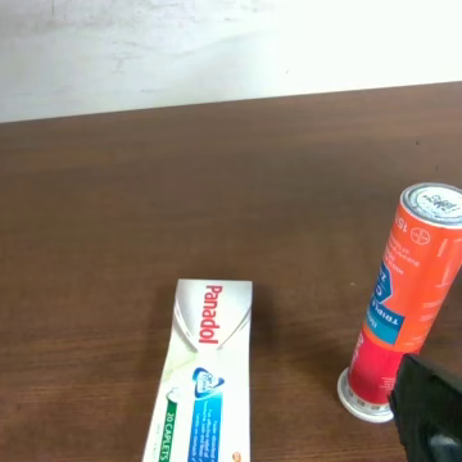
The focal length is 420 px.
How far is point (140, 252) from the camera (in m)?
0.353
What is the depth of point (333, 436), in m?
0.223
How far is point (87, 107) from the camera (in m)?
0.587
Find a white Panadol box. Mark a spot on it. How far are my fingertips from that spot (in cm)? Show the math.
Where the fingertips would meet: pixel (192, 379), depth: about 9.5 cm
White Panadol box: pixel (199, 427), depth: about 20.3 cm
Forward = object depth - fingertip depth = 20.3 - 9.5 = 10.8 cm
Right of the fingertips: about 0.2 cm
Down from the fingertips: about 6.2 cm
Total distance = sqrt(forward^2 + right^2 + down^2) = sqrt(10.8^2 + 0.2^2 + 6.2^2) = 12.5 cm
